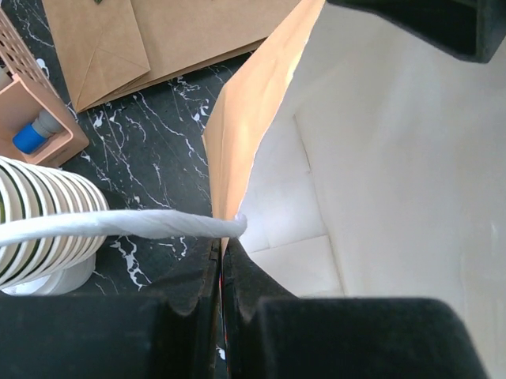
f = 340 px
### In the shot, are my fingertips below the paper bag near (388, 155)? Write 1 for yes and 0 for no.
1

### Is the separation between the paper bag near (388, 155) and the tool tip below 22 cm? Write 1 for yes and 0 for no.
0

